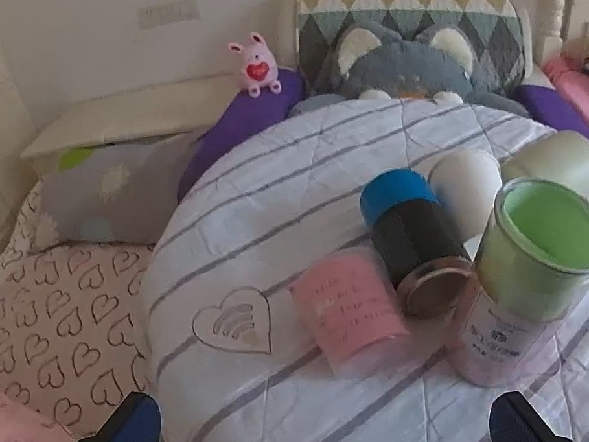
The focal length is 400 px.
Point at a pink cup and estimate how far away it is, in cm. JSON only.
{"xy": [354, 310], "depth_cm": 24.4}
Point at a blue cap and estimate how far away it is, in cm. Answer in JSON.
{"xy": [397, 194], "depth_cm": 30.7}
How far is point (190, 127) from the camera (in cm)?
109.2
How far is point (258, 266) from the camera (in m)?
0.344
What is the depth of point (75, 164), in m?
1.064
